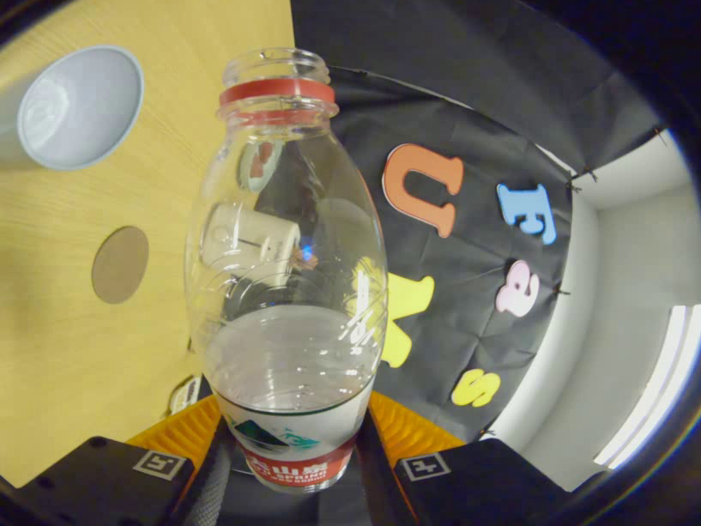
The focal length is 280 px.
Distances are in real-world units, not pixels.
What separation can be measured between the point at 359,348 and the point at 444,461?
54mm

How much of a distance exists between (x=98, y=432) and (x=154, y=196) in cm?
45.5

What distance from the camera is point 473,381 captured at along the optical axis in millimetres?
1027

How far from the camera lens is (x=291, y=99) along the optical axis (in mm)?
66

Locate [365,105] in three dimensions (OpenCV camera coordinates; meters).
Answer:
(0.089, -0.698, 0.930)

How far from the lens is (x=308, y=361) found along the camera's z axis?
0.241 feet

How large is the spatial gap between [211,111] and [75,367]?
0.505 m

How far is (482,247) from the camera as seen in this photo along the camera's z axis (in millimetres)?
1045

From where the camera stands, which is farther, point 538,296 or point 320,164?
point 538,296

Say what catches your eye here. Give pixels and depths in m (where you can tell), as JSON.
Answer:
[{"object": "coaster", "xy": [120, 265], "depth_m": 0.276}, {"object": "bottle", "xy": [288, 272], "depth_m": 0.068}, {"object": "cup", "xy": [69, 109]}]

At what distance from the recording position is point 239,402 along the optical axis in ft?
0.244

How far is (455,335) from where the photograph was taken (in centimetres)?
100.1

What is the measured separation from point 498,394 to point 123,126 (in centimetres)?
157.3

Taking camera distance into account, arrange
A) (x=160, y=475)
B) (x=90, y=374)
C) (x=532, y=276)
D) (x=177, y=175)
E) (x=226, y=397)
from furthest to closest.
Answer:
(x=532, y=276)
(x=177, y=175)
(x=90, y=374)
(x=226, y=397)
(x=160, y=475)

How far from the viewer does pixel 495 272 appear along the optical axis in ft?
3.478

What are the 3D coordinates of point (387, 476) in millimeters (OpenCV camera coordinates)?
(17, 77, 64)

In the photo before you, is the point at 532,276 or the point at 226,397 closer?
the point at 226,397

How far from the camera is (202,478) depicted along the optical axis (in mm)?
53
